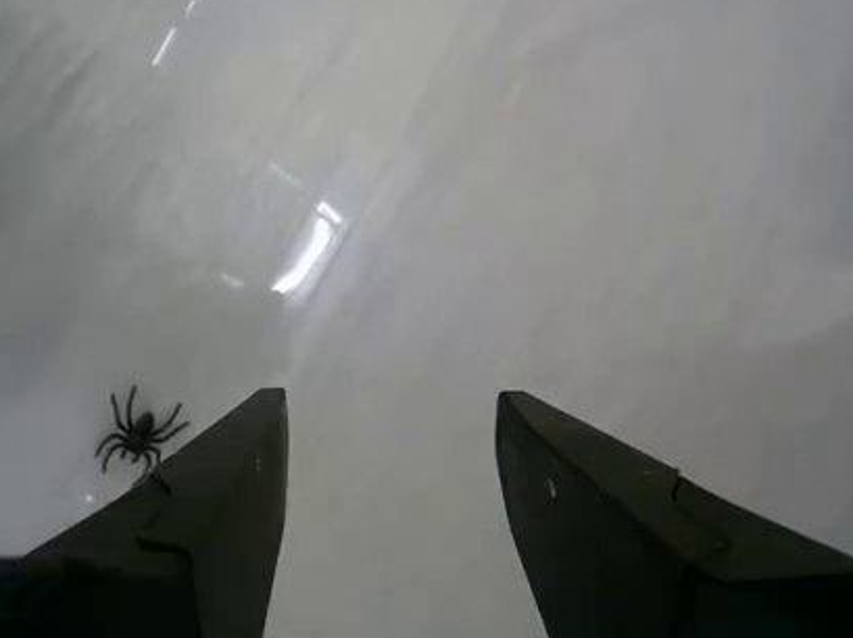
Checking alignment with the tiny black plastic spider: does the arm go left or right? Reply in plain English.
To center on the tiny black plastic spider, the arm must translate left.

in gripper frame, up/down to the tiny black plastic spider? Reply in plain English.
The vertical component of the tiny black plastic spider's offset from the gripper axis, in the wrist image, is 7.4cm down.

What's the forward offset of the tiny black plastic spider from the fingertips along the tool axis? Reply in plain English.
Looking down the gripper's axis, the fingertips are behind the tiny black plastic spider by 11.6cm.

